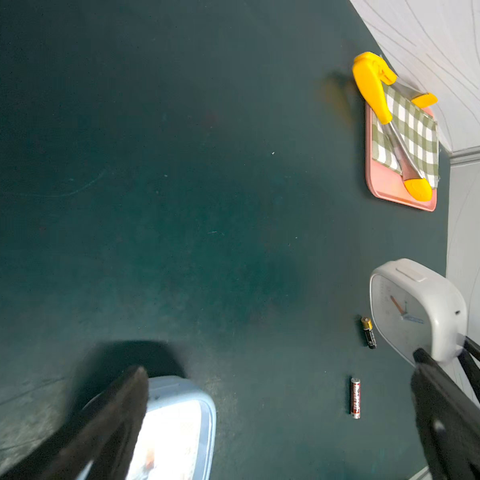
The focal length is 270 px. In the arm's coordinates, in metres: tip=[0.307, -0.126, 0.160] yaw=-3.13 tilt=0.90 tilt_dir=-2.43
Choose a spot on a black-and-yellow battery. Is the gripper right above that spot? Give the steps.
Black-and-yellow battery: at (364, 321)
Where the gripper would land: (143, 316)
Error right in the picture ≈ 0.312 m
Error up in the picture ≈ -0.054 m
Picture right, in the arm's axes = (cos(yaw), sin(yaw)) = (cos(-3.13), sin(-3.13)) = (-1.000, -0.012)
Picture up, in the arm's axes = (-sin(yaw), cos(yaw)) = (0.012, -1.000)
Move = error right × picture right + error up × picture up = 0.312 × (-1.000, -0.012) + (-0.054) × (0.012, -1.000) = (-0.313, 0.050) m
New position = tip + move = (0.307, -0.126) + (-0.313, 0.050) = (-0.006, -0.076) m
Distance to move = √((-0.313)² + 0.050²) = 0.317 m
Lined up (within 0.02 m)? 0.317 ≥ 0.02, so no
